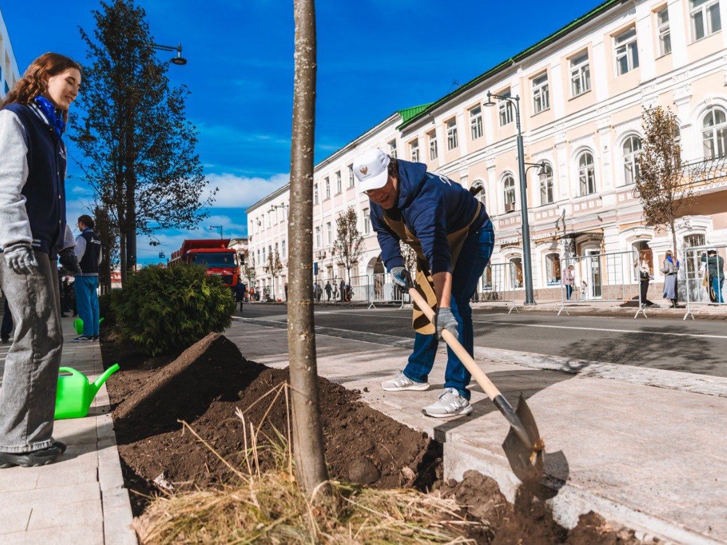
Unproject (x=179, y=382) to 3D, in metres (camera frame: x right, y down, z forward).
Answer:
(-1.24, 0.74, 3.83)

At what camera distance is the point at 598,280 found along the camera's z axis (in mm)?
20539

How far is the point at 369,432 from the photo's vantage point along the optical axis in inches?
118

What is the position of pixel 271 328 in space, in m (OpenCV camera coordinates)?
(-1.78, 1.09, 11.00)

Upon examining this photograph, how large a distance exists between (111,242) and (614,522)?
65.0 feet

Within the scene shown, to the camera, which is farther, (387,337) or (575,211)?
(575,211)

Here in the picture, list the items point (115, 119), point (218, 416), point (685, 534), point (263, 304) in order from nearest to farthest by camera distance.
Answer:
1. point (685, 534)
2. point (218, 416)
3. point (115, 119)
4. point (263, 304)

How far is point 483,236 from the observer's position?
3799 millimetres

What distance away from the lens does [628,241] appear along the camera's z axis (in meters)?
21.7

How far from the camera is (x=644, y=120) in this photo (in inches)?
733

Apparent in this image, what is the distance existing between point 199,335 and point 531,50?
24.3 metres

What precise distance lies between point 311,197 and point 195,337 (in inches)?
160

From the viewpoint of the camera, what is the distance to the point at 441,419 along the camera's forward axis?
10.4 ft

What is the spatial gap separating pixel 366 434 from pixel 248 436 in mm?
633

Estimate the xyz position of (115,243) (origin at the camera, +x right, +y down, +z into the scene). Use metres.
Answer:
(-8.56, -0.99, 19.57)

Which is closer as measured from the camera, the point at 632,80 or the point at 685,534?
the point at 685,534

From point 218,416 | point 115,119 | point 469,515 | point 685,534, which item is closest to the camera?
point 685,534

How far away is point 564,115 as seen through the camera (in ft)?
80.8

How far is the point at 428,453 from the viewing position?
274 cm

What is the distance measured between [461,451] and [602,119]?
23.1 m

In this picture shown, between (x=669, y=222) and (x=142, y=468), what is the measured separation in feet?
61.5

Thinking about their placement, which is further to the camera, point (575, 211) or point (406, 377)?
point (575, 211)

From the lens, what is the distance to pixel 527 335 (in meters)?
9.41
